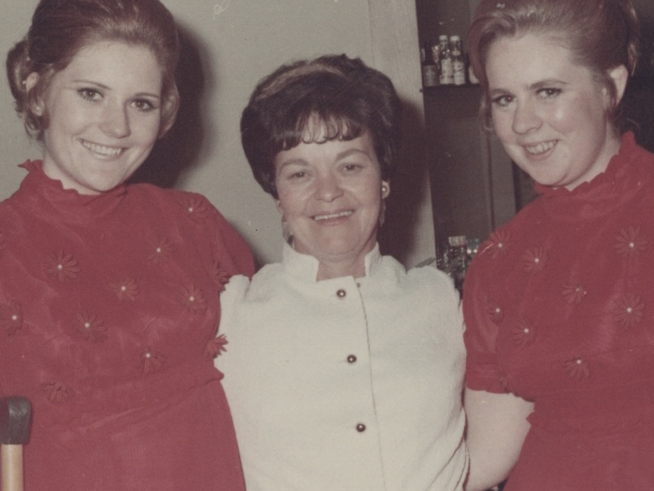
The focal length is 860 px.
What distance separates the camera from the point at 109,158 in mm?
1723

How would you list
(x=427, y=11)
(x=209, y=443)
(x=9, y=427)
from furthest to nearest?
1. (x=427, y=11)
2. (x=209, y=443)
3. (x=9, y=427)

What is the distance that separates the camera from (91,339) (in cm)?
164

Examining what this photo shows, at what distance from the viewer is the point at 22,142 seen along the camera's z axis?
268cm

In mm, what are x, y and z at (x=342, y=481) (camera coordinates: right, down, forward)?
(32, 471, 1741)

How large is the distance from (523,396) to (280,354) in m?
0.51

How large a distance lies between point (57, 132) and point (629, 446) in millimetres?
1248

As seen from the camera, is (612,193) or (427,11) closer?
(612,193)

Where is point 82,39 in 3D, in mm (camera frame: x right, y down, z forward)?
(-482, -406, 1687)

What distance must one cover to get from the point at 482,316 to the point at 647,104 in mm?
2357

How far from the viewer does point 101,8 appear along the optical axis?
170 centimetres

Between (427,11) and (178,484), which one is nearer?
(178,484)

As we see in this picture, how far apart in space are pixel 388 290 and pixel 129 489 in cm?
68

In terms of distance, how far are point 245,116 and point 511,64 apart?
0.64 metres

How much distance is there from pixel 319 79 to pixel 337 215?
32cm

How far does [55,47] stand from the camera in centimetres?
170

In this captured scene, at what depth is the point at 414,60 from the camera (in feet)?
9.66

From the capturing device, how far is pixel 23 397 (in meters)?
1.53

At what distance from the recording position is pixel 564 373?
5.42 ft

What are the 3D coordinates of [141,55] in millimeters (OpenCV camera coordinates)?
(-376, -385, 1737)

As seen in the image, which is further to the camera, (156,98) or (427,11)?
(427,11)

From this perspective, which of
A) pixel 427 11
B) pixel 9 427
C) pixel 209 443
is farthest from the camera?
pixel 427 11

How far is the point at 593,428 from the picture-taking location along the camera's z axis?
164 centimetres
